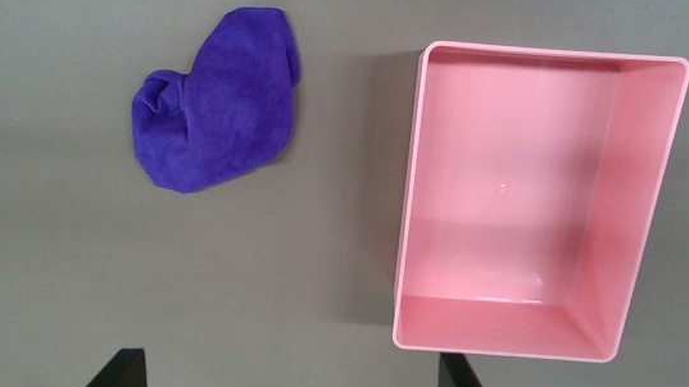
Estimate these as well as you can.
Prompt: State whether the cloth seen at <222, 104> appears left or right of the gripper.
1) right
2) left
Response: 2)

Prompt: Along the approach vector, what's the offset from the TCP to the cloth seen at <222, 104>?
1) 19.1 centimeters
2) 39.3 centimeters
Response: 2)

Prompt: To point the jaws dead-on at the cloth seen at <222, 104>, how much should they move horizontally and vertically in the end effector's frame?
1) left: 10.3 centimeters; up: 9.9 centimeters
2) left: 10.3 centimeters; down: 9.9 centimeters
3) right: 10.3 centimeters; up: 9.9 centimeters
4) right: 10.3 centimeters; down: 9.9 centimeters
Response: 1)

